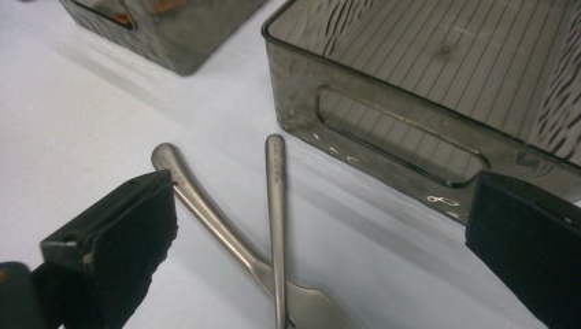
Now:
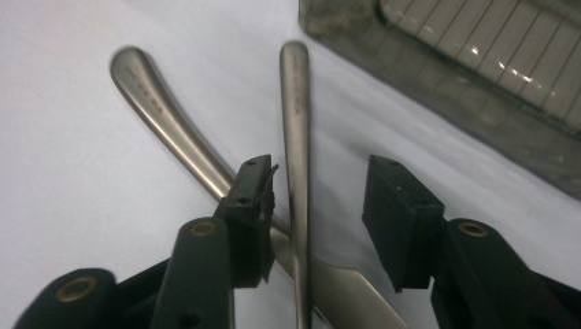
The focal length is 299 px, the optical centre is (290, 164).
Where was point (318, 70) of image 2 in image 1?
[292, 152]
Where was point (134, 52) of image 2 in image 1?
[168, 146]
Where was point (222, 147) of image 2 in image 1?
[225, 207]
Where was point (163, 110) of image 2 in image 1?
[185, 183]
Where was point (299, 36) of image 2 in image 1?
[278, 131]
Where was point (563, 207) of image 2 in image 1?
hidden
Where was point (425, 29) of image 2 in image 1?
[363, 122]
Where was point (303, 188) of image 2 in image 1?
[280, 232]
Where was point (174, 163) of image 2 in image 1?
[191, 219]
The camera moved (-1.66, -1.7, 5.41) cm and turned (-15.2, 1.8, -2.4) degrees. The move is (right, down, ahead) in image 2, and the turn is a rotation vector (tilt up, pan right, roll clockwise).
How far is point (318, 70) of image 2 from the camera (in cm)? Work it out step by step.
Match in image 1: (292, 152)
Lens distortion: small
Without the rotation = (292, 152) rotated by (15.2, -1.8, 2.4) degrees = (285, 70)
Shift in x = 285 - 318 = -33 px
Pixels from centre = 285 - 290 = -5 px
Depth = (focal length * move right - pixels from centre * move ahead) / shift = (299 * (-1.66) - (-5) * 5.41) / (-33) = (-496.34 - (-27.05)) / (-33) = -469.29 / (-33) = 14.2 cm
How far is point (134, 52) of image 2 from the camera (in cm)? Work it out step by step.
Match in image 1: (168, 146)
Lens distortion: small
Without the rotation = (168, 146) rotated by (15.2, -1.8, 2.4) degrees = (152, 56)
Shift in x = 152 - 134 = 18 px
Pixels from centre = 152 - 290 = -138 px
Depth = (focal length * move right - pixels from centre * move ahead) / shift = (299 * (-1.66) - (-138) * 5.41) / 18 = (-496.34 - (-746.58)) / 18 = 250.24 / 18 = 13.9 cm
